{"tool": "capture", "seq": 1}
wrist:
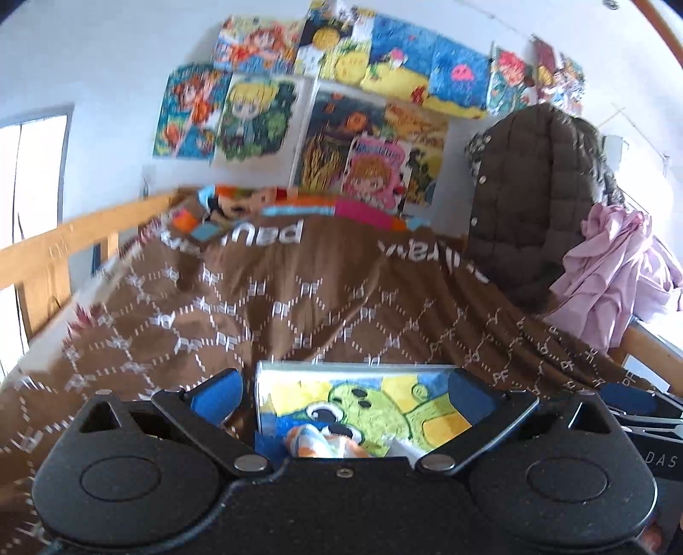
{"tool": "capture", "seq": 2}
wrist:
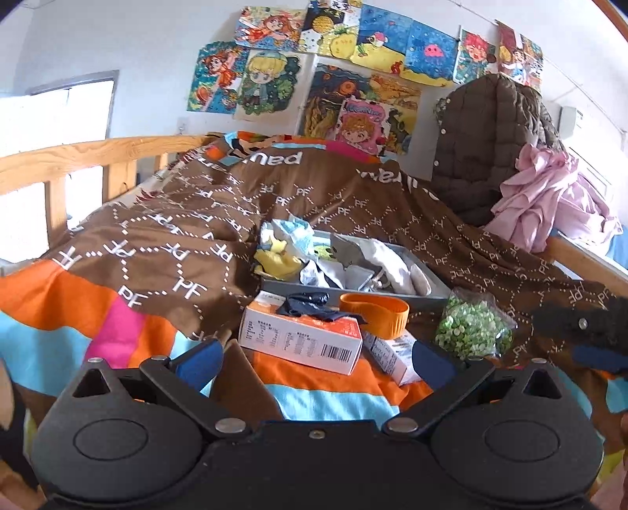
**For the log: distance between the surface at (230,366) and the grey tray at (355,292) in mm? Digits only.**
236

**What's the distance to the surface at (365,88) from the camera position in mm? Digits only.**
1166

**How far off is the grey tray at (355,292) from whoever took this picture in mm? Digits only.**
443

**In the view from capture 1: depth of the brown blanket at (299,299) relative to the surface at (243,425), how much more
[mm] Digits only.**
260

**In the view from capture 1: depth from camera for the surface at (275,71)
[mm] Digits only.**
912

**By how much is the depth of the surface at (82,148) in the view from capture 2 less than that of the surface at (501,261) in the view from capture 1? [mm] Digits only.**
480

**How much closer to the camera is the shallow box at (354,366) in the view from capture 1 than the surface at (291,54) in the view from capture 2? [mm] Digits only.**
589

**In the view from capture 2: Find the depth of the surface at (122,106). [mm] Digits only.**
1106

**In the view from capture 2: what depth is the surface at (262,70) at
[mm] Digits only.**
1110

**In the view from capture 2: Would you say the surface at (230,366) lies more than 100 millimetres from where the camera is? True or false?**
true

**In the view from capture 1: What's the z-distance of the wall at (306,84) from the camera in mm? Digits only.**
954

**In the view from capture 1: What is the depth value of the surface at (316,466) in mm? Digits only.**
60

